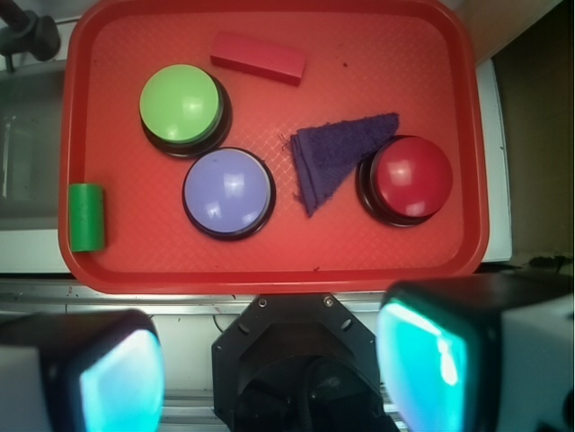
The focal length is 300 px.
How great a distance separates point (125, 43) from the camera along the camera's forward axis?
0.29 m

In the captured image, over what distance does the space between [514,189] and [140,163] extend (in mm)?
384

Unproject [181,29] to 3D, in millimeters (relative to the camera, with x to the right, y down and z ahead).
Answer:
(-94, -195, 292)

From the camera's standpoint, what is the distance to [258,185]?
0.26 m

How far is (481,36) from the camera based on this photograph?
27.4 centimetres

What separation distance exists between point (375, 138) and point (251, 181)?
0.395 feet

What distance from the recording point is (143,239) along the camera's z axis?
0.28 m

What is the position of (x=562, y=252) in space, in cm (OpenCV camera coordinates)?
(26.5, 2.9, 24.4)

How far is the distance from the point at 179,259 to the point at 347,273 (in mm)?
161

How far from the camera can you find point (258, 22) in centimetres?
29.5

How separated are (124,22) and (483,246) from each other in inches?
16.86

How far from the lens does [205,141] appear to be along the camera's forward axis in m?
0.27

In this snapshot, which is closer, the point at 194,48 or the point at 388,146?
the point at 388,146

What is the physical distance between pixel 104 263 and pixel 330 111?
0.27 m

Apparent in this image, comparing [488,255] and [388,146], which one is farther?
[488,255]

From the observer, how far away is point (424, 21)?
30.1cm

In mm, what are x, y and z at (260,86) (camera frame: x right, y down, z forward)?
(-12, -132, 291)

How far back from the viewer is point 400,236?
28.8cm

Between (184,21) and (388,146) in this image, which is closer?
(388,146)

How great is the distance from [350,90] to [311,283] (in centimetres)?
19.5

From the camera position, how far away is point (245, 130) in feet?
0.95
